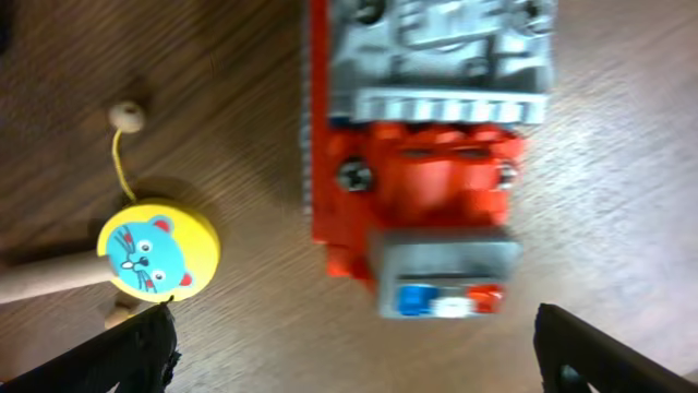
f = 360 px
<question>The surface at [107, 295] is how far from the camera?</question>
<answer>Around 174 millimeters.</answer>
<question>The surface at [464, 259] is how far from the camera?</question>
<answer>Around 80 millimeters.</answer>
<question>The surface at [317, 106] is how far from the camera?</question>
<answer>Around 102 millimeters.</answer>
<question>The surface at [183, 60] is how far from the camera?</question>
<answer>Around 134 millimeters.</answer>
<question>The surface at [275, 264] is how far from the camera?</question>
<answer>Around 174 millimeters.</answer>
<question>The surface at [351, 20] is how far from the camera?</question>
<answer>Around 80 millimeters.</answer>
